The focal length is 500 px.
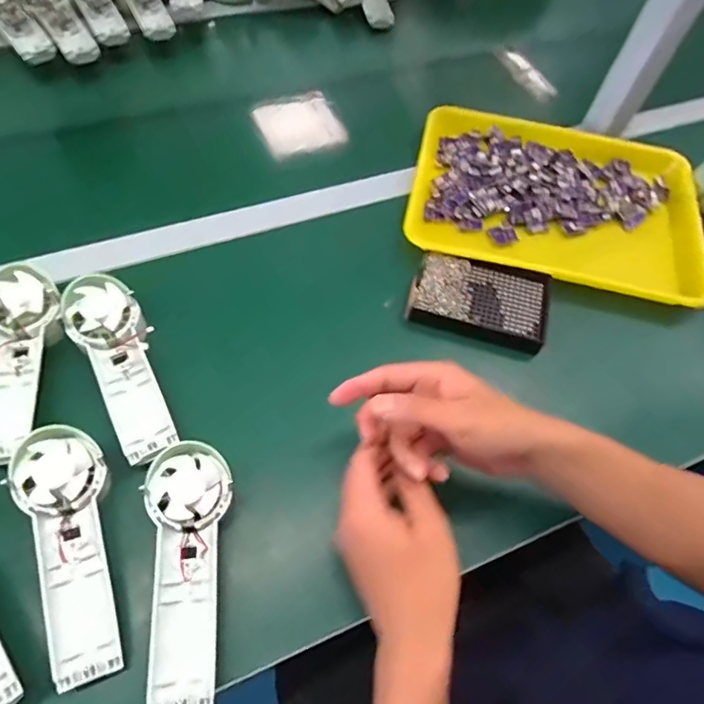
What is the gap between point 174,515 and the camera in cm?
36.2

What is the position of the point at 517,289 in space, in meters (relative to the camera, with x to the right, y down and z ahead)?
(0.173, -0.065, 0.523)

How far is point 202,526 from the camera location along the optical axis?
1.245 ft

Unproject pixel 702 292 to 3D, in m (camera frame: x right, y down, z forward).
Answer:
(0.363, -0.062, 0.516)

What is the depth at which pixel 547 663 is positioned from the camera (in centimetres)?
38.2

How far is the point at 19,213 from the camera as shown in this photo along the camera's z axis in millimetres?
903

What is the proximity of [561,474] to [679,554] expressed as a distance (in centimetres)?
10.8

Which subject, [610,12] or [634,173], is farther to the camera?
[610,12]

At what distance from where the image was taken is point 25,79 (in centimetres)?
70.3

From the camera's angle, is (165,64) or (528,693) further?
(165,64)

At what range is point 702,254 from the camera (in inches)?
21.39

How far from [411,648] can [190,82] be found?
0.838 meters

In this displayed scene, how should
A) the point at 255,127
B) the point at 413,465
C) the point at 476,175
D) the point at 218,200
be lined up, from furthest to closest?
the point at 218,200, the point at 255,127, the point at 476,175, the point at 413,465

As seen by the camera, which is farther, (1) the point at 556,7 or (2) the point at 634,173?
(1) the point at 556,7

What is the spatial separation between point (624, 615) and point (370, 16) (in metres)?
0.840

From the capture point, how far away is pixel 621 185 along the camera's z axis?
60.6cm

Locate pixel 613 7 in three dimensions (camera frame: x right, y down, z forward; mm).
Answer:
(387, -511, 738)

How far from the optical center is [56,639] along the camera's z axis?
1.134 feet

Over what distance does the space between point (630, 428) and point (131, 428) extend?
0.473 metres

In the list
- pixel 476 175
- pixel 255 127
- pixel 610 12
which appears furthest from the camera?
pixel 255 127

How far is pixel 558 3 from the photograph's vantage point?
789mm

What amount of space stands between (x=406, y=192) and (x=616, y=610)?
1.487 feet

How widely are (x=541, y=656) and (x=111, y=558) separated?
34.3cm
